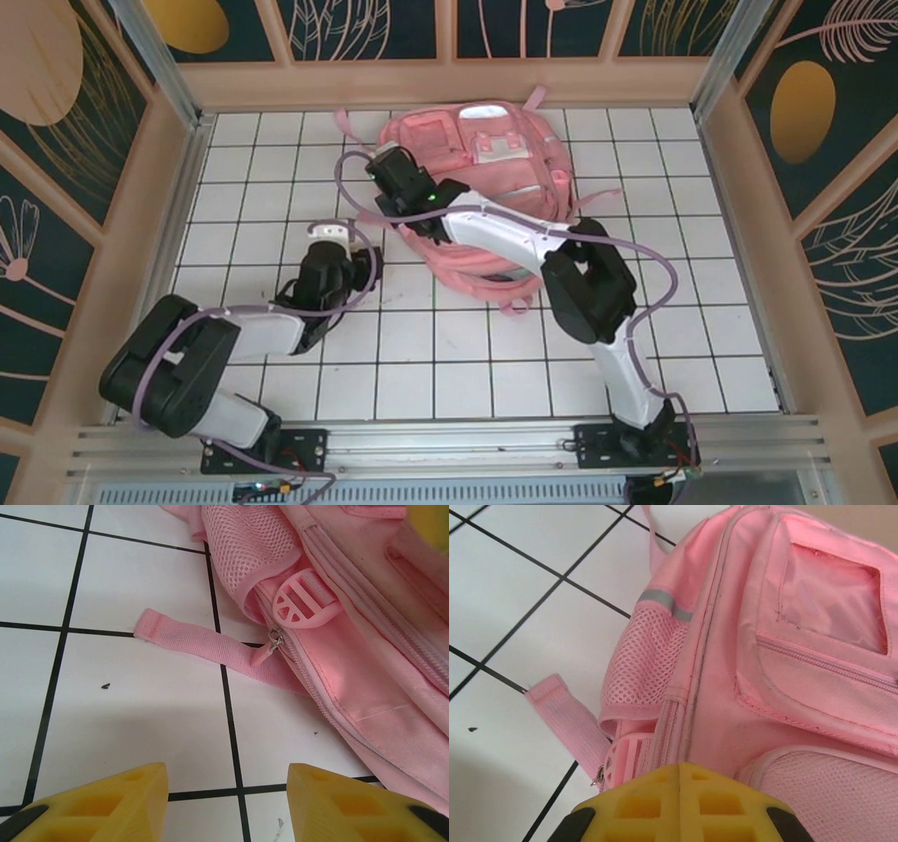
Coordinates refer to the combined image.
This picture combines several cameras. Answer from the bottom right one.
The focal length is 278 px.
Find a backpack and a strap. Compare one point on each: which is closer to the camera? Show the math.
Backpack: pixel (800, 645), depth ~ 14.6 cm
Strap: pixel (565, 719), depth ~ 20.4 cm
Comparison: 14.6 < 20.4
Answer: backpack
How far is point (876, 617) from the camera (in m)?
0.179
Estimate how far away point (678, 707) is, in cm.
14.2
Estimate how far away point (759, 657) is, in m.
0.134
